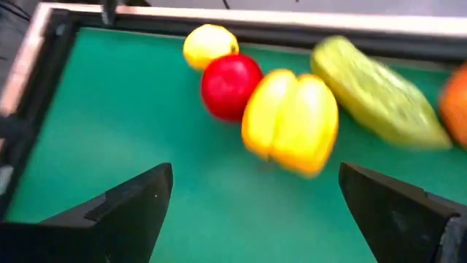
<question>If the photo were rotated 90 degrees clockwise, which would be further left: the yellow pepper located at [290, 116] or the red apple?</question>
<answer>The yellow pepper</answer>
<question>Suppose the image is rotated 180 degrees. Which of the yellow pepper located at [290, 116] or the red apple would end up nearer the bottom edge?</question>
<answer>The red apple</answer>
